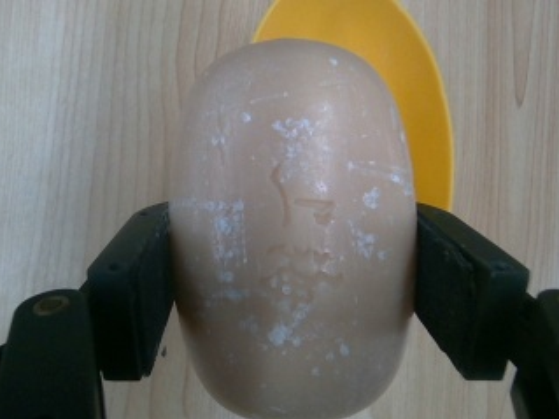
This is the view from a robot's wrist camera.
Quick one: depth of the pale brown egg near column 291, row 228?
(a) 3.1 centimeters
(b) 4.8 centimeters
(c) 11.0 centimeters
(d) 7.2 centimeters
d
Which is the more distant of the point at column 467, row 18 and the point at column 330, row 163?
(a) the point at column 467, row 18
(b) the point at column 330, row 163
a
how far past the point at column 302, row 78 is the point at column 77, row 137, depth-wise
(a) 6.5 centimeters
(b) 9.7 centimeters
b
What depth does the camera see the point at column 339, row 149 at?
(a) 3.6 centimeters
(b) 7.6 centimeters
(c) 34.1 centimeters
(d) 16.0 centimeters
b
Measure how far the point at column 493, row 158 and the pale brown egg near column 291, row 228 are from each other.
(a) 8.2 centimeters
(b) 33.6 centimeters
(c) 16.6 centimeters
c
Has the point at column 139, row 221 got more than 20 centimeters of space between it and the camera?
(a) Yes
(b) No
b
